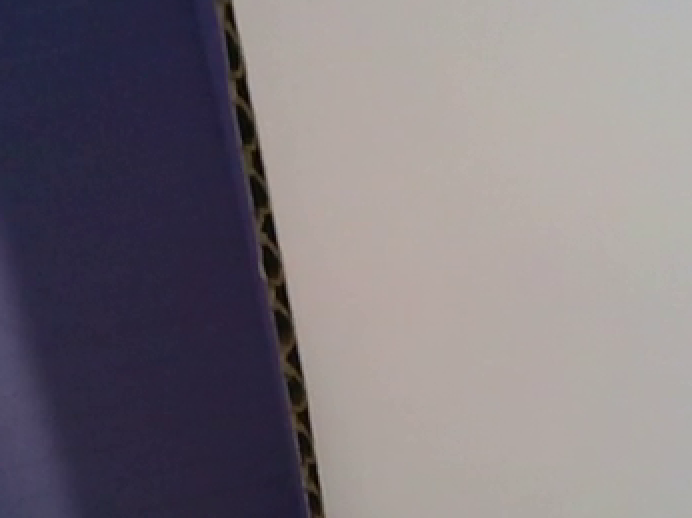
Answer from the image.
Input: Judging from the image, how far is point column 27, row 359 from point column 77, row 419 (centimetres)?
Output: 1.1cm.
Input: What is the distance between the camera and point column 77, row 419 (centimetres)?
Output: 10.8cm.
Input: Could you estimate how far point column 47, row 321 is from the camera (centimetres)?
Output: 10.6cm.
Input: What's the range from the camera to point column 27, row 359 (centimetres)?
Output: 10.7cm.
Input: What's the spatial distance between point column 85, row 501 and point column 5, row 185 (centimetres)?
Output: 4.6cm.
